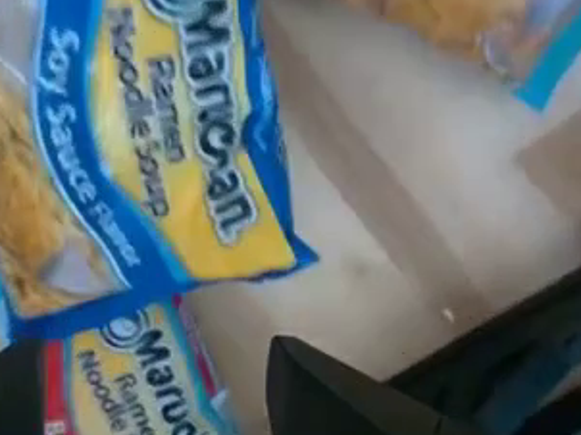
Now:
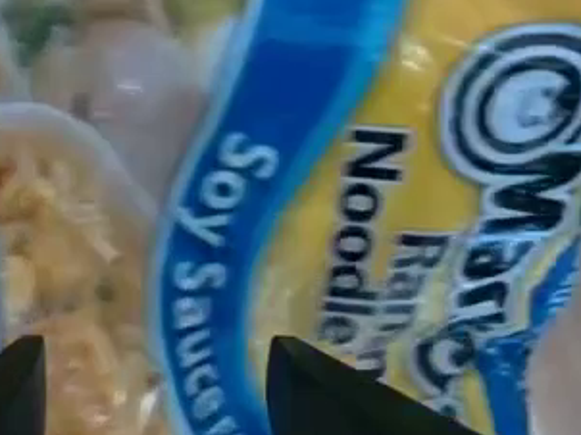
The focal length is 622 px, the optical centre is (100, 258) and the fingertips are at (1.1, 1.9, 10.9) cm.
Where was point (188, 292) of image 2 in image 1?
[57, 124]
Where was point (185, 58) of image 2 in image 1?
out of view
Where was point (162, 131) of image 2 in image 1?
[20, 37]
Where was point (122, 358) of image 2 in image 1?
[32, 175]
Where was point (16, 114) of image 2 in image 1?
out of view
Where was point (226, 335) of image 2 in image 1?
[83, 148]
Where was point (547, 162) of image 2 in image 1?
[204, 5]
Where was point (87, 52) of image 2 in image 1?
out of view
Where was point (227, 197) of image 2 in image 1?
[61, 65]
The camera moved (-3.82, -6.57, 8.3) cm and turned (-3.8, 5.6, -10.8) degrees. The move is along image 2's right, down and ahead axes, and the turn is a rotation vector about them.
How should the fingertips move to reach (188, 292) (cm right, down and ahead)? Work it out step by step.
In image 1: (57, 124)
Lens distortion: small
Without the rotation = (57, 124) rotated by (3.8, -5.6, 10.8) degrees = (25, 67)
Parallax in y = 67 − 292 = -225 px
Pixels from centre = 67 − 258 = -191 px
Depth = (focal length × move down − pixels from centre × move ahead) / parallax = (622 × (-6.57) − (-191) × 8.3) / (-225) = (-4086.54 − (-1585.3)) / (-225) = -2501.24 / (-225) = 11.1 cm
Right of the camera = (x − centre x) × depth / focal length = (188 − 100) × 11.1 / 622 = 1.6 cm
Down from the camera = (y − centre y) × depth / focal length = (292 − 258) × 11.1 / 622 = 0.6 cm
Offset = (right, down, depth) − fingertips = (1.6, 0.6, 11.1) − (1.1, 1.9, 10.9) = (0.5, -1.3, 0.2) cm
Between the fingers? maybe
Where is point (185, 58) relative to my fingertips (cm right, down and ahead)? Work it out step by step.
In image 1: out of view, so can't triangulate
Estimated depth ≈ 8.9 cm
Right of the camera = (x − centre x) × depth / focal length = (185 − 100) × 8.9 / 622 = 1.2 cm
Down from the camera = (y − centre y) × depth / focal length = (58 − 258) × 8.9 / 622 = -2.9 cm
Offset = (right, down, depth) − fingertips = (1.2, -2.9, 8.9) − (1.1, 1.9, 10.9) = (0.1, -4.8, -2.0) cm
Between the fingers? no
